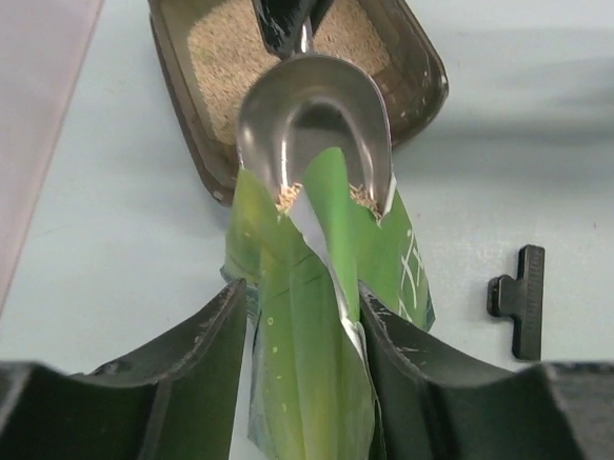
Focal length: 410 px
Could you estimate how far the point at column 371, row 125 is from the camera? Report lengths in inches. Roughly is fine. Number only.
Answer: 8
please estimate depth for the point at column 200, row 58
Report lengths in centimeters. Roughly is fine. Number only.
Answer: 54
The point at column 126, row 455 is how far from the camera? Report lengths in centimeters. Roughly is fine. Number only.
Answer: 5
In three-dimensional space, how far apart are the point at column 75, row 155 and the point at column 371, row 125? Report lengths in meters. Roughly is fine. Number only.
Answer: 0.50
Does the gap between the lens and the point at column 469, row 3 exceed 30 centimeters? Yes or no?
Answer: yes
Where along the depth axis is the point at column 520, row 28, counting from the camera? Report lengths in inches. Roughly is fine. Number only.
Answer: 18
